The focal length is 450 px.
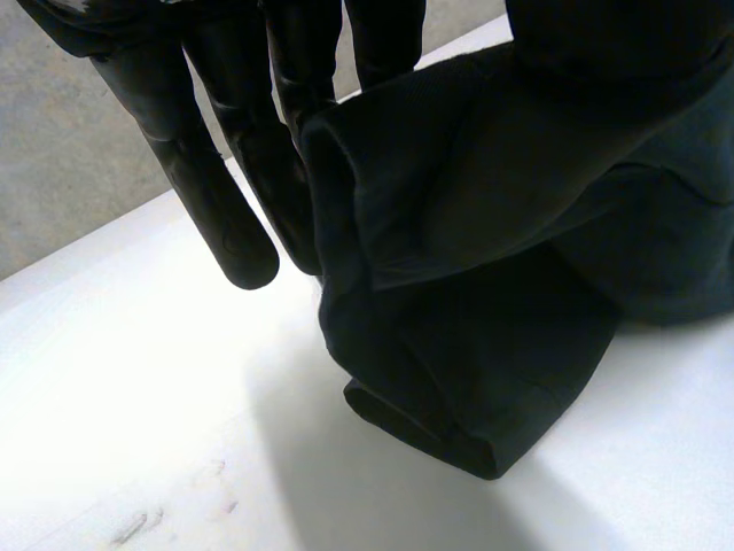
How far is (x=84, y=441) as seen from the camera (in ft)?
0.89

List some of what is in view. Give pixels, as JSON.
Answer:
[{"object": "shorts", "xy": [505, 347]}]

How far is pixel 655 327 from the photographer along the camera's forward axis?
7.57 inches

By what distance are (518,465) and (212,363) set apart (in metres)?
0.20

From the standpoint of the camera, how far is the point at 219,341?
304 millimetres

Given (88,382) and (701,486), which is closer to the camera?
(701,486)

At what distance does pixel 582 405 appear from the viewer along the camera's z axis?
0.18 m

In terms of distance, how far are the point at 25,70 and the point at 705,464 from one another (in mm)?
758

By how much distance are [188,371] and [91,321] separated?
0.601 ft

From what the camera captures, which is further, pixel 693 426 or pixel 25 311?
pixel 25 311

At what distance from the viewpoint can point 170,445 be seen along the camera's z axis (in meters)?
0.24

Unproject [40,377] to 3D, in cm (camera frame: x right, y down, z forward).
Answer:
(-26.3, 7.9, 35.9)

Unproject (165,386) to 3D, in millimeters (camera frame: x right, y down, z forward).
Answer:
(-128, 68, 284)

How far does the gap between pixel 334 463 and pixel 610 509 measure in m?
0.11

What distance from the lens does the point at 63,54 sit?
0.57 metres

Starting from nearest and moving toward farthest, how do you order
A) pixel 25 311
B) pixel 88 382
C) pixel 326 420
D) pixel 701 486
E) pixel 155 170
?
pixel 701 486, pixel 326 420, pixel 88 382, pixel 25 311, pixel 155 170

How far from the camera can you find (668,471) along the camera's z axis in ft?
0.49

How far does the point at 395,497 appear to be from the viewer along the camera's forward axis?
172 mm
